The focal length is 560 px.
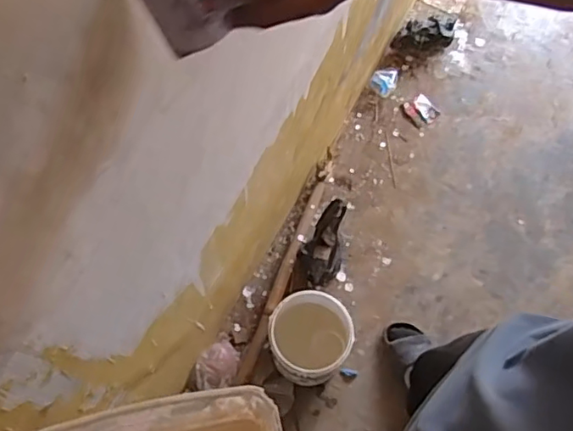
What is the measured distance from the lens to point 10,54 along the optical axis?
1.217 ft

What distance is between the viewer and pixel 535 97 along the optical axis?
1643 millimetres

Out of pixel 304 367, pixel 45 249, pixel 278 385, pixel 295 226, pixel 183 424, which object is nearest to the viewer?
pixel 183 424

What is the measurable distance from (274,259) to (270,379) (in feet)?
0.972

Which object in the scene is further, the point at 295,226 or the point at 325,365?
the point at 295,226

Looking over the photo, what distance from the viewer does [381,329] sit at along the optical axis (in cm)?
137.4

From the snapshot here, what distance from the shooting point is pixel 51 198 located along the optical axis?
0.496m

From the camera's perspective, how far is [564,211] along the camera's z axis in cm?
148.4

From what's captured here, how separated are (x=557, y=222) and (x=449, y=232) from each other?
0.928ft

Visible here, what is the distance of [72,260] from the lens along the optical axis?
0.564m

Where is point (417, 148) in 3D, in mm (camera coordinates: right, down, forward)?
(363, -184, 1561)

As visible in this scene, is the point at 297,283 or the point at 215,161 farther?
the point at 297,283

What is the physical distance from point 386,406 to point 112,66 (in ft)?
3.550

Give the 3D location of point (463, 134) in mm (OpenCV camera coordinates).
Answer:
(497, -228, 1584)

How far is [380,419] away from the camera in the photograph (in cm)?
129.9

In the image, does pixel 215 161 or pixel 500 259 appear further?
pixel 500 259

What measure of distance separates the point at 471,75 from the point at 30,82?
1.497m

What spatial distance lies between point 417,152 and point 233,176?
78.3 centimetres

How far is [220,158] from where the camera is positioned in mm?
849

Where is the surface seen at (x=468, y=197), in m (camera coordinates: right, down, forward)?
(0.485, -0.049, 1.504)

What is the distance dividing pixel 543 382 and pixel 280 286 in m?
1.028

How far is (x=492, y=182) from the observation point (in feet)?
4.991

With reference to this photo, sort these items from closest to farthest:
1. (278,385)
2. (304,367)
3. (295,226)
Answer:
(304,367) < (278,385) < (295,226)
